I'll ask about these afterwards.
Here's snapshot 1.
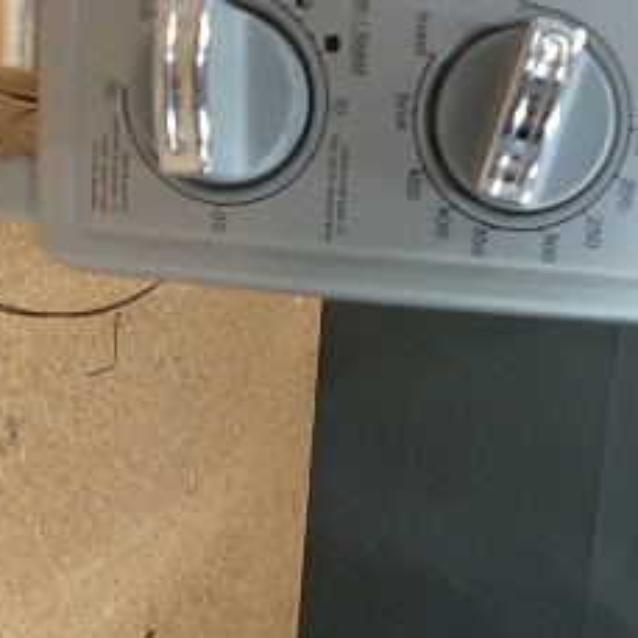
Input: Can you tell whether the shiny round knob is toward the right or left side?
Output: Right.
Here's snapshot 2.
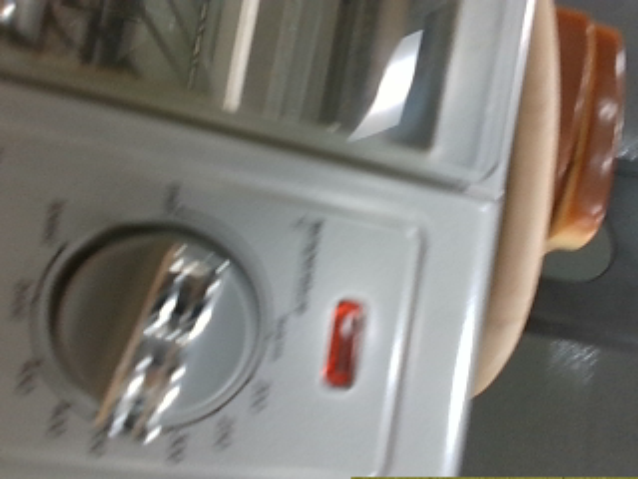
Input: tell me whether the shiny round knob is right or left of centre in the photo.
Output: Left.
